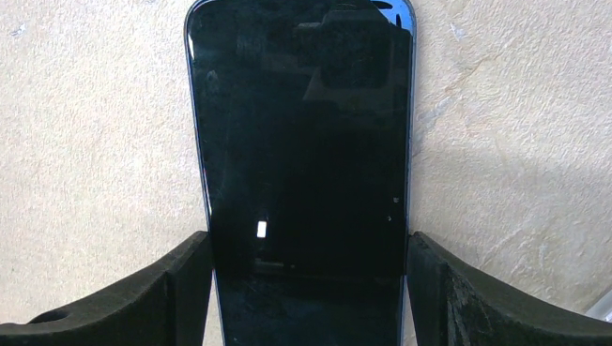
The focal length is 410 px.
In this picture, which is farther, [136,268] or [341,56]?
[136,268]

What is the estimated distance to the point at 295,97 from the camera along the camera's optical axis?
132 millimetres

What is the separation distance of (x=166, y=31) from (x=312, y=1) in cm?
5.4

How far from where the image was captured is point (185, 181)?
16.0 cm

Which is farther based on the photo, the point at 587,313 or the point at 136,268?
the point at 136,268

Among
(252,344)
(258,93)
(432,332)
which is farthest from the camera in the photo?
(252,344)

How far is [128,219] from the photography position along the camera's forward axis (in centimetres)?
17.1

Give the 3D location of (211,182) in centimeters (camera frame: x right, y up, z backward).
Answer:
(-3.3, -0.3, -14.3)

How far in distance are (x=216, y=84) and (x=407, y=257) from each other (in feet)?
0.288

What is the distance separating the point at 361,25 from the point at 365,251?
75 mm

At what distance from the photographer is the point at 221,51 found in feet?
0.429

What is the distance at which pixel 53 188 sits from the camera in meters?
0.173

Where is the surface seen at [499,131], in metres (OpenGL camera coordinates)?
(0.064, 0.013, -0.133)

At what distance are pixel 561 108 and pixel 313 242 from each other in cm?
9.2

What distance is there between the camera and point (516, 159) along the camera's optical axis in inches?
5.28

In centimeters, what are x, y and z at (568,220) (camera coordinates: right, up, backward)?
(9.0, -1.6, -13.7)

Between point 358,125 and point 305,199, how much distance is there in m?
0.031

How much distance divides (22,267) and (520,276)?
217 millimetres

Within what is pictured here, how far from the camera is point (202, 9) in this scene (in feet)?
0.420

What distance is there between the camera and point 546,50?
0.123 metres

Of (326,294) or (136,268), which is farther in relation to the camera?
(136,268)

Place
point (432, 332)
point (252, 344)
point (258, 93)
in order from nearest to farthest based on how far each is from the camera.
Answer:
point (432, 332) < point (258, 93) < point (252, 344)

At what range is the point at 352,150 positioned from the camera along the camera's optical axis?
0.135 metres
